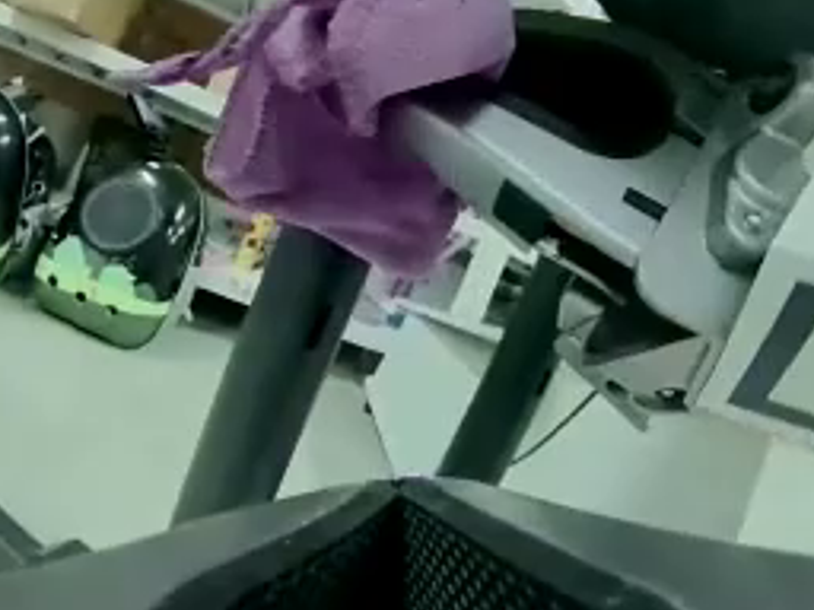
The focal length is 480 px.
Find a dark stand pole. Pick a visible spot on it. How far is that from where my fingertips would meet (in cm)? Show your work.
Where the fingertips would meet: at (418, 477), depth ≈ 11.0 cm
Dark stand pole: at (297, 316), depth ≈ 22.0 cm
Forward = object depth - fingertip depth = 22.0 - 11.0 = 11.0 cm
Right of the fingertips ≈ -4.9 cm
Down from the fingertips ≈ -2.5 cm
Straight-line distance = sqrt(forward^2 + right^2 + down^2) = sqrt(11.0^2 + (-4.9)^2 + (-2.5)^2) = 12.3 cm
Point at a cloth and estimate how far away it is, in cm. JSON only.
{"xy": [395, 1], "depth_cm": 10.9}
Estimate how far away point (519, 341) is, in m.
0.35
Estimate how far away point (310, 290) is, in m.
0.22
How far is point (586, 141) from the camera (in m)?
0.13
